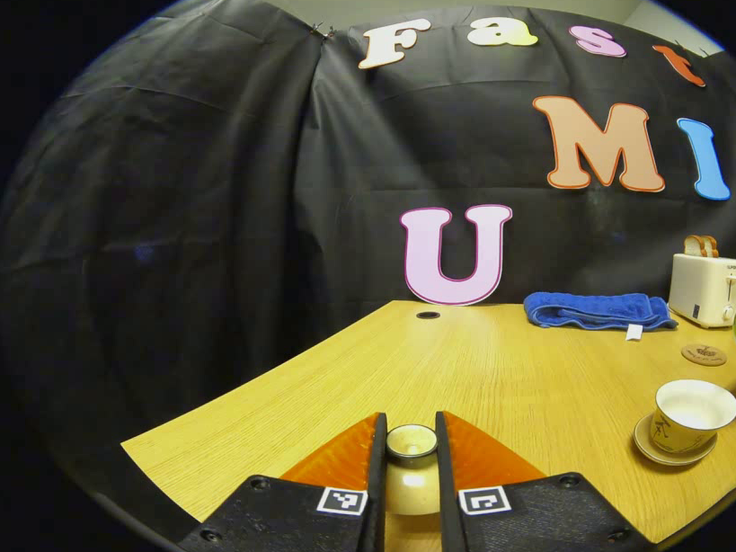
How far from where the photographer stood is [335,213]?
81.0 cm

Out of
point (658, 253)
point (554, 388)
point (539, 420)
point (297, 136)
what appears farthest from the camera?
point (297, 136)

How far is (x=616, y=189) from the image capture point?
0.48m

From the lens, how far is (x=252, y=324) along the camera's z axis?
669mm

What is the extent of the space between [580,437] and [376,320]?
0.49 m

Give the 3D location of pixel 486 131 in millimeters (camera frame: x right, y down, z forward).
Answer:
(292, -438, 625)

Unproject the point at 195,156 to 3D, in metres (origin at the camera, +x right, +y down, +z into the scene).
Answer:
(-0.395, -0.298, 0.508)

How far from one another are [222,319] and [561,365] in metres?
0.66

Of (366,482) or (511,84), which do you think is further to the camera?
(511,84)

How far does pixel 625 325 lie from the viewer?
35.9cm

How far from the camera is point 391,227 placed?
78.8 centimetres

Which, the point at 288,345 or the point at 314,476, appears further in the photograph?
the point at 288,345

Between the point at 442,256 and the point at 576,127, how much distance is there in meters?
0.55

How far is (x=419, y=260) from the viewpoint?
2.504 feet

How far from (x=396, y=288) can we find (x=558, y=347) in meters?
0.50

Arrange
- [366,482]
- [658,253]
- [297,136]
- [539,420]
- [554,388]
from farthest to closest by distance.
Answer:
1. [297,136]
2. [658,253]
3. [554,388]
4. [539,420]
5. [366,482]

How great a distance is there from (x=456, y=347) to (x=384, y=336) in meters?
0.14

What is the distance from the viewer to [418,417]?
0.23 meters

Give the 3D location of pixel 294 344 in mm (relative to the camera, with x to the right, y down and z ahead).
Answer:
(-219, 221, 798)

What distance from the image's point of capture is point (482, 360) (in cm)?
36.1

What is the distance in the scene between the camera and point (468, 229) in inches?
27.70

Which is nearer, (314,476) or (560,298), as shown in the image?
(314,476)

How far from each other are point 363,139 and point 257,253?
491 mm
